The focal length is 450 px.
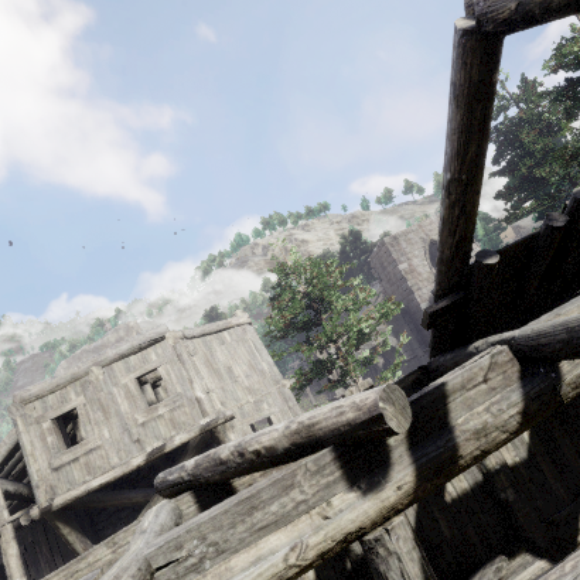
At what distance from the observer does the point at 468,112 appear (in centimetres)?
451

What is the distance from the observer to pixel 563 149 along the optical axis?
14.2 m

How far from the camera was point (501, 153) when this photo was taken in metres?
21.8

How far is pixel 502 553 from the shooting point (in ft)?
22.3

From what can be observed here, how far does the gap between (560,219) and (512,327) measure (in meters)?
2.32

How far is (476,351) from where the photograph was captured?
601 centimetres

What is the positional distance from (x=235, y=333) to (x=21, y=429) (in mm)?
6653

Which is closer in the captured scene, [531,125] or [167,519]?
[167,519]

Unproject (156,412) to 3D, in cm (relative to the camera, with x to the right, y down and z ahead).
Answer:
(-365, 335, 1262)

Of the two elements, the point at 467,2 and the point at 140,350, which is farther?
the point at 140,350

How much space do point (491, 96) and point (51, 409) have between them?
42.4ft

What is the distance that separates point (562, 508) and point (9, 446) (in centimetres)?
1481

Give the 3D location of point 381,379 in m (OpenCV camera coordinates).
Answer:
(3.58, 3.50, 17.70)

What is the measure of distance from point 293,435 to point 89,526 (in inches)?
471

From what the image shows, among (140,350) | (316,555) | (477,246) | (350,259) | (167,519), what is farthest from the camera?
(350,259)

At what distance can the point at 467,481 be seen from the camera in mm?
7043

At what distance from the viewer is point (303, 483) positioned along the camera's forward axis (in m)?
4.38

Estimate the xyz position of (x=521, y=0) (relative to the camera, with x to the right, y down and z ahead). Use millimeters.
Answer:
(1827, -2282, 3456)

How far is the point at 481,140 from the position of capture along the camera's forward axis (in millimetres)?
4733

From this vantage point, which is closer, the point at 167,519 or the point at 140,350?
the point at 167,519

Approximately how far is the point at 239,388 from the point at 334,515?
442 inches

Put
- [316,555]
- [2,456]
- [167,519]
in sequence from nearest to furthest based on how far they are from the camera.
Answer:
[316,555]
[167,519]
[2,456]

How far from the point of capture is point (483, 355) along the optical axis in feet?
16.8
